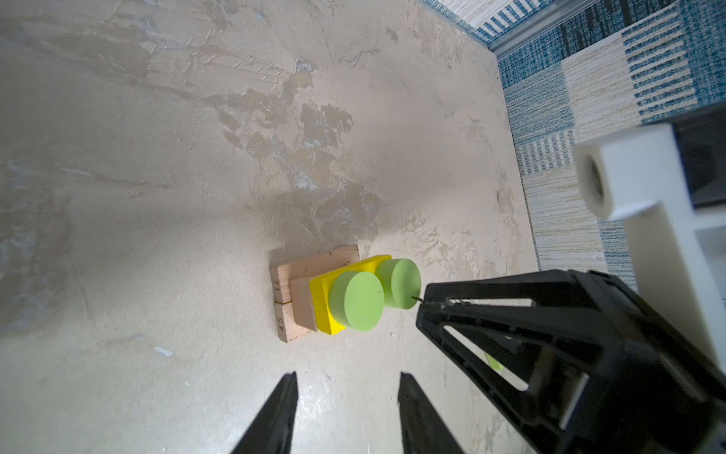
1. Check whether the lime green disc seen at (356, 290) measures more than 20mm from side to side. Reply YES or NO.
YES.
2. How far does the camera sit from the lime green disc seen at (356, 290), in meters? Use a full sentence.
In camera coordinates, the lime green disc seen at (356, 290) has a depth of 0.139m.
